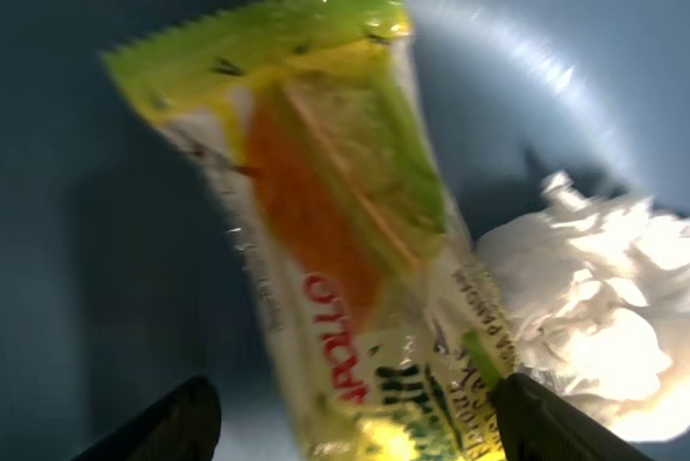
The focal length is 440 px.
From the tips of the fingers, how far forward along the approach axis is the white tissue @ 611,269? That'd be 0.020 metres.
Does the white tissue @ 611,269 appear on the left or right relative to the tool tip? The answer is right.
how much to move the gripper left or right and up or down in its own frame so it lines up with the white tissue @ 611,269 The gripper should go 0.062 metres right and 0.021 metres up.
